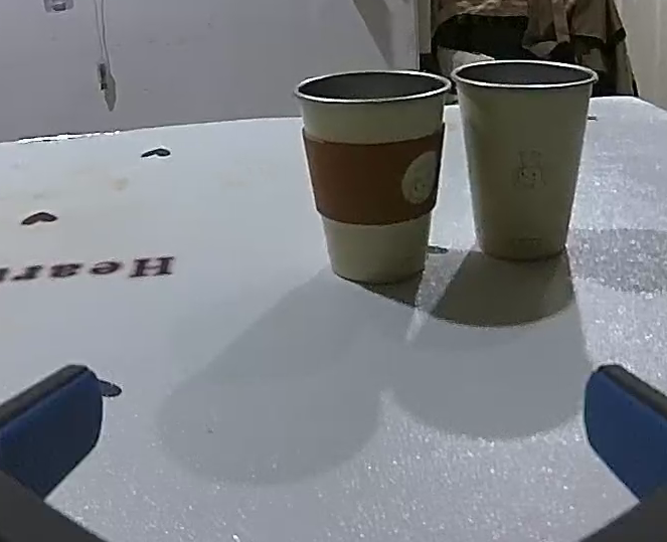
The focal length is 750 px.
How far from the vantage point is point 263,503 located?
246 mm

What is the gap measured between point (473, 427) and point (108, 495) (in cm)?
13.7

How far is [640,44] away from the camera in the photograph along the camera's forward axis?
236.8cm

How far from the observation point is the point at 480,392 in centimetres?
29.8

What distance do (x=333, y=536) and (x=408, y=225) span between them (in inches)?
7.60

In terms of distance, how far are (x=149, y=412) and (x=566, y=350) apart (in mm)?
181

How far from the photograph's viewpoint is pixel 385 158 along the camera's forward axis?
0.361 metres

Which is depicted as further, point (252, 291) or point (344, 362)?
point (252, 291)

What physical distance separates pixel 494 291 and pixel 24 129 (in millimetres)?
1144

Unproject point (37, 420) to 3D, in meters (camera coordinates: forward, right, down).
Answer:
(0.110, -0.047, 0.025)

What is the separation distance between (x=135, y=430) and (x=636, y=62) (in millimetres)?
2552

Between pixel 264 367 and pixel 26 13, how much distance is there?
1.132 m

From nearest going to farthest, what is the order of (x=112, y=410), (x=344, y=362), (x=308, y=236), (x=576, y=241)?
(x=112, y=410), (x=344, y=362), (x=576, y=241), (x=308, y=236)

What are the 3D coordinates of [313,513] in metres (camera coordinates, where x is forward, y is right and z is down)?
(0.240, -0.007, 0.081)

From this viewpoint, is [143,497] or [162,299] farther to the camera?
[162,299]

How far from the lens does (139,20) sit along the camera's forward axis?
48.61 inches

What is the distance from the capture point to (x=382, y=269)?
1.295ft

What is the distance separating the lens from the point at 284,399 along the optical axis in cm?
30.2

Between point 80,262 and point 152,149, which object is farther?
point 152,149

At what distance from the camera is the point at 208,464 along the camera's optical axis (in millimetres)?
267

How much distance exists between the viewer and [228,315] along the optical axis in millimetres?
371

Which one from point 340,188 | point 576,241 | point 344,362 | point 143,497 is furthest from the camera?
point 576,241

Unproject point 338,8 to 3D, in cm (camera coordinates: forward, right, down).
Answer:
(126.7, 0.8, -46.4)
